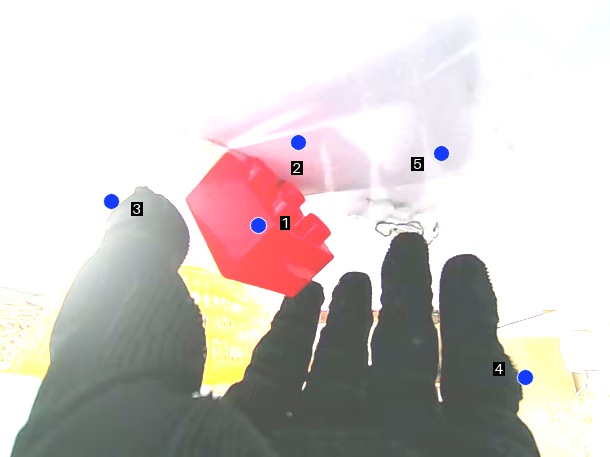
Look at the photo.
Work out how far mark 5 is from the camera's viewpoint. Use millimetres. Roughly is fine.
94mm

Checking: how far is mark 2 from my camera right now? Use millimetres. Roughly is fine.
92mm

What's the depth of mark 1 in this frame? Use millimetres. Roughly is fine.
88mm

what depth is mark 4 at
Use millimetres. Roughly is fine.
647mm

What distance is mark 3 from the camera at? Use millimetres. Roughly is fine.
134mm

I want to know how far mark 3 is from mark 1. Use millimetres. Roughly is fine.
78mm

